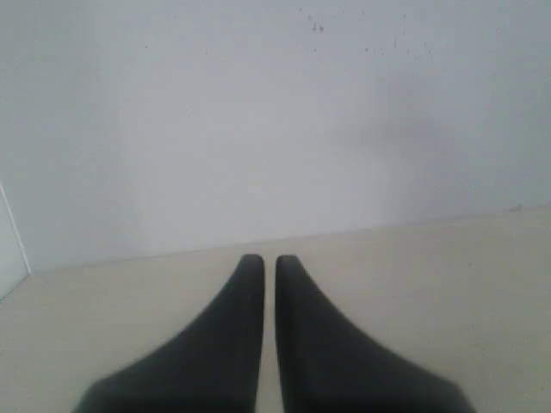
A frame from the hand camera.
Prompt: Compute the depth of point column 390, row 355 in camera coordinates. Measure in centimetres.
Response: 6.5 centimetres

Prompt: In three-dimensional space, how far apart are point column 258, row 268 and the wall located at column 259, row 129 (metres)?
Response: 0.454 metres

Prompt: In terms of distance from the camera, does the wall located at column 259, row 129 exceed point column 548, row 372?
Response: yep

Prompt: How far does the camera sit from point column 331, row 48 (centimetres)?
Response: 51.8 centimetres

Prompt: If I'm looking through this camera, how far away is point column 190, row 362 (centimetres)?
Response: 6.3 centimetres

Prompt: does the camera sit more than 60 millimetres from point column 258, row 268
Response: yep

